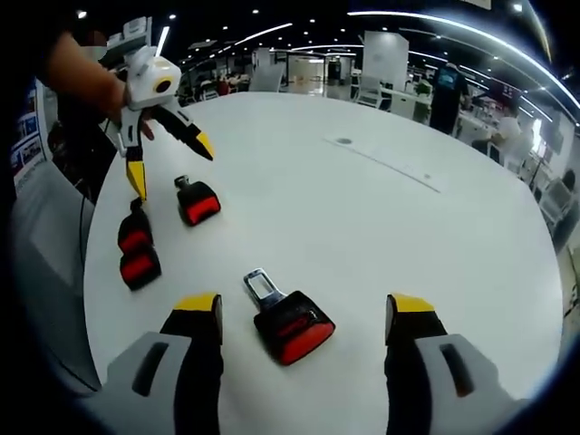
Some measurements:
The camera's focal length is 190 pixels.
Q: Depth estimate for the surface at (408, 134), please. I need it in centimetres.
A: 57 cm.
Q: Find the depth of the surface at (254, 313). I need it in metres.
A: 0.15 m.
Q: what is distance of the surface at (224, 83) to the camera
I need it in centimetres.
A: 363 cm.
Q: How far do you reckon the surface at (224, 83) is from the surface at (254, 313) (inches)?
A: 199 in.
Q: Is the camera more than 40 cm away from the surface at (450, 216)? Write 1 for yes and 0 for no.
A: 0
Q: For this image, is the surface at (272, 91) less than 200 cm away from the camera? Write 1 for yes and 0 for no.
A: 1
